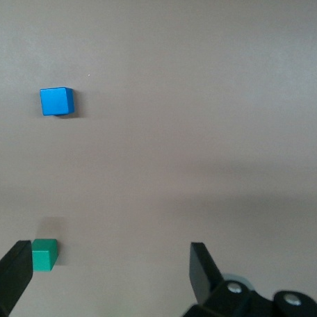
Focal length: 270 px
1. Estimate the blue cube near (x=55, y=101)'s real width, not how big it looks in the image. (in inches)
2.3in.
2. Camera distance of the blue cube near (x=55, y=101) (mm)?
488mm.
